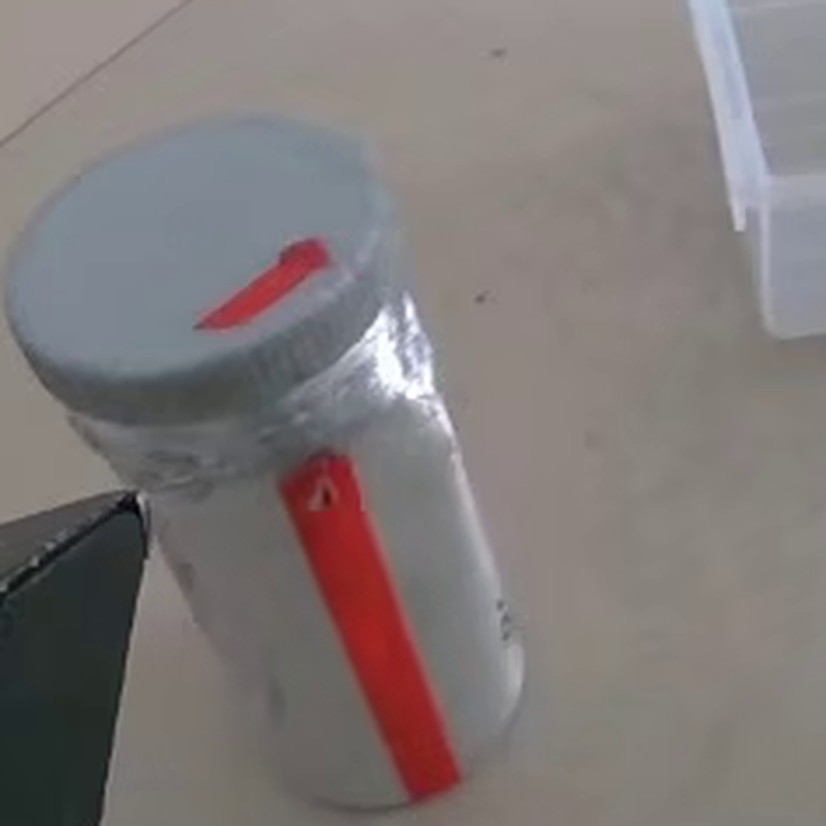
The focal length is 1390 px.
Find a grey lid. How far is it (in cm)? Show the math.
Position in the image: (204, 271)
Edges: (17, 341), (391, 201)
Size in pixels = √((391 - 17)² + (341 - 201)²) = 399 px
True size ≈ 4.8 cm
Distance = focal length × true size / size in pixels = 1390 × 4.8 / 399 = 16.7 cm
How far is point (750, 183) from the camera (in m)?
0.252
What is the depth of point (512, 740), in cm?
23.3
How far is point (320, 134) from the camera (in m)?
0.176
